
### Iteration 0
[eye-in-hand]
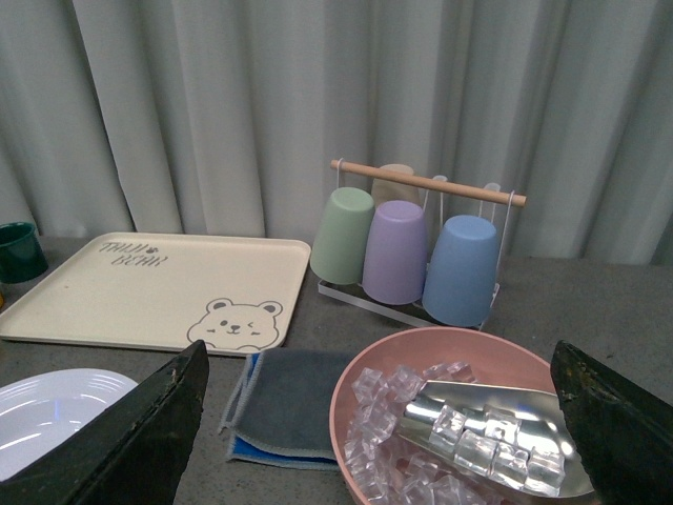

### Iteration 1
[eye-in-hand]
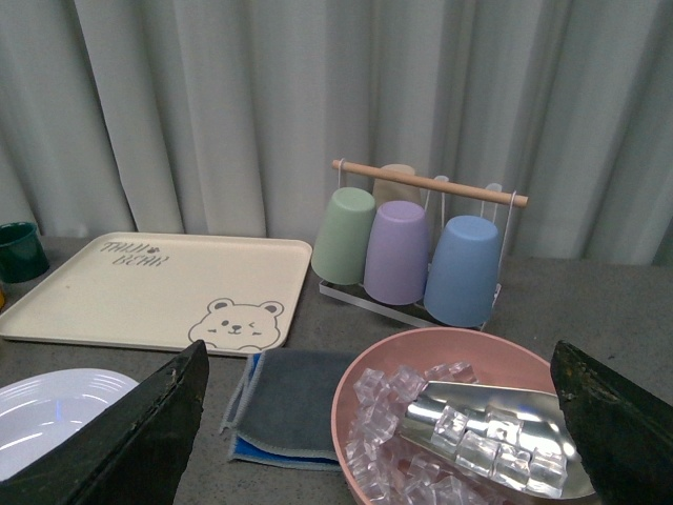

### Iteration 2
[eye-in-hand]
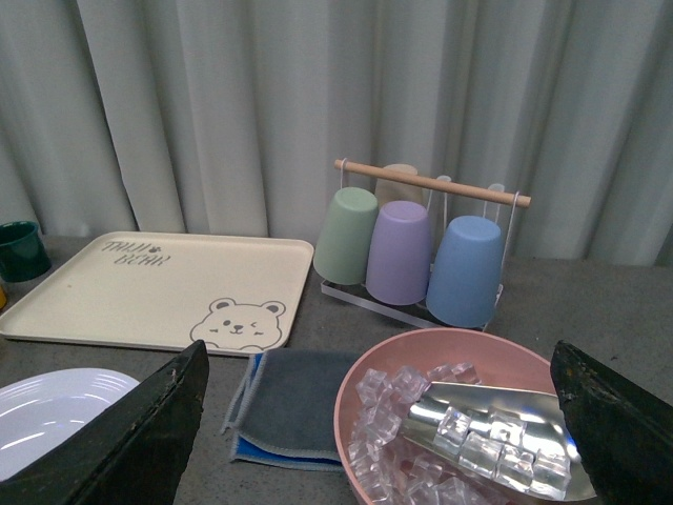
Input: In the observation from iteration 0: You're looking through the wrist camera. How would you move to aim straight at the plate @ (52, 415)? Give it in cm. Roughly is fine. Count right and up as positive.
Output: -29, -27
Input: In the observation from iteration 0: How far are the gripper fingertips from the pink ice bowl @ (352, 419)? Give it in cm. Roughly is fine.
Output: 26
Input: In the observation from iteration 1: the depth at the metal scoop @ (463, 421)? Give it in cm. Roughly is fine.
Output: 32
